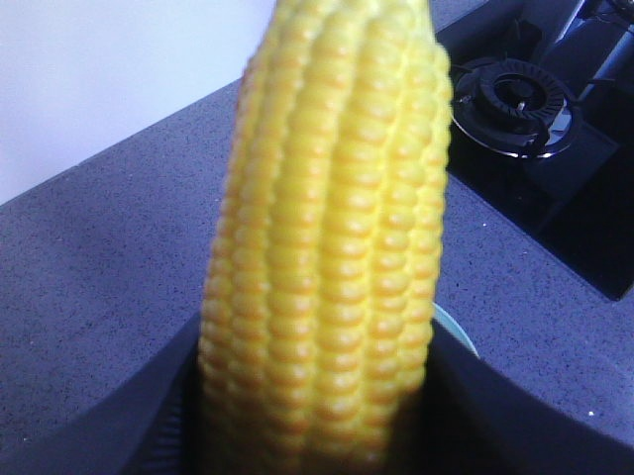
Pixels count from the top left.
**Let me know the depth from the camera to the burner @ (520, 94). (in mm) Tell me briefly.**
The camera is 625 mm from the burner @ (520, 94).

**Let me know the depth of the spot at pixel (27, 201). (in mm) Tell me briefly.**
The camera is 537 mm from the spot at pixel (27, 201).

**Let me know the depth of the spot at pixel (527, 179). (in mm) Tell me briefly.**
The camera is 593 mm from the spot at pixel (527, 179).

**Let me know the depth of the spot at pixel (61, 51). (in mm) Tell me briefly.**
The camera is 464 mm from the spot at pixel (61, 51).

